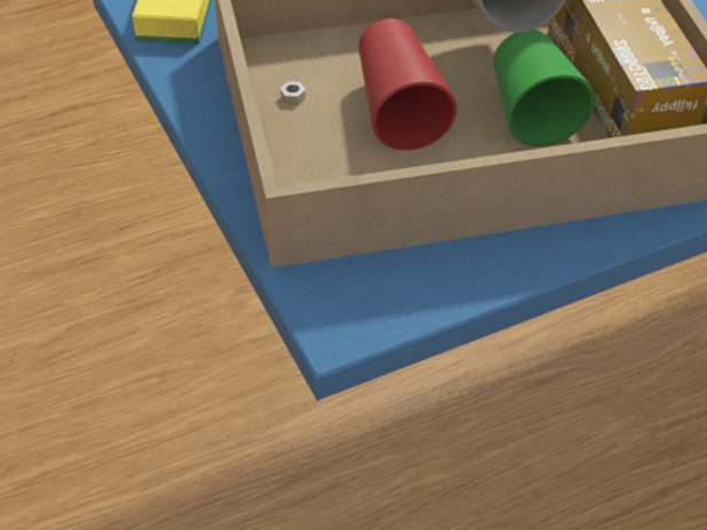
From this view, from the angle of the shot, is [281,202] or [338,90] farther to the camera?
[338,90]

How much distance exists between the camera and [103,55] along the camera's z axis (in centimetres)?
219.3

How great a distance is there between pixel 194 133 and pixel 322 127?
11.0 cm

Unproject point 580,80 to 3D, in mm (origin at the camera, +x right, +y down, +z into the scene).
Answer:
(184, -149, 976)

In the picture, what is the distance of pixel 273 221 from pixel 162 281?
0.953 meters

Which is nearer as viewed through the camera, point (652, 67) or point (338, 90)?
point (652, 67)

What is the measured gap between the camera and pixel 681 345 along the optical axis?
1736 mm

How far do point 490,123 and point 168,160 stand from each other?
1.051 m

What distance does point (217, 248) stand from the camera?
1864 mm

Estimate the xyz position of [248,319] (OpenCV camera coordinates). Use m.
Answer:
(-0.154, 0.080, 1.767)

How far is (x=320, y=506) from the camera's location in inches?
61.13

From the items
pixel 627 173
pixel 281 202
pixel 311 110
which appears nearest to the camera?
pixel 281 202

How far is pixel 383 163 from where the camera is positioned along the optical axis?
1007 millimetres

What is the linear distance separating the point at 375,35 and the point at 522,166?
203 mm

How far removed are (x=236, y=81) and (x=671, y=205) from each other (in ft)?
1.203

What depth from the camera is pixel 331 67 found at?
109.4 centimetres

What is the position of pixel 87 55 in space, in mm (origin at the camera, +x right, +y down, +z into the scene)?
(-485, -382, 2193)

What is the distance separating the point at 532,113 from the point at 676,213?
15.3cm

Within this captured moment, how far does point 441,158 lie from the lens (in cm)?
101.2

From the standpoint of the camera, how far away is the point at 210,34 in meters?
1.132

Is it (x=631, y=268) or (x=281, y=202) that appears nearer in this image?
(x=281, y=202)

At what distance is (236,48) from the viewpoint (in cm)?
99.6

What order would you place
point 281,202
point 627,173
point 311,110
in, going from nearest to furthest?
1. point 281,202
2. point 627,173
3. point 311,110
